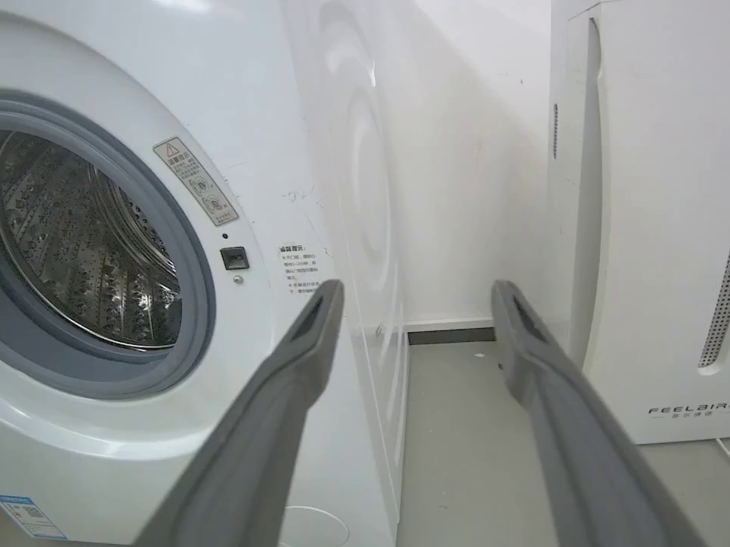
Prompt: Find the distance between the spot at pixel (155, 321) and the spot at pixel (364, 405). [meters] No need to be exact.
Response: Just about 0.36 m.

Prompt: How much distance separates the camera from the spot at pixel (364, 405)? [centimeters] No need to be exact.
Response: 40 cm, roughly.

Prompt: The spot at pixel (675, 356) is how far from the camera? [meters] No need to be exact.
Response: Approximately 0.48 m.

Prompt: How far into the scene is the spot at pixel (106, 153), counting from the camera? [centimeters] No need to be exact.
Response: About 34 cm from the camera.

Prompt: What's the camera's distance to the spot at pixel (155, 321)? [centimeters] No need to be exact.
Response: Around 59 cm.

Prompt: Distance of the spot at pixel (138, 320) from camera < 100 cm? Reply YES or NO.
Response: YES.

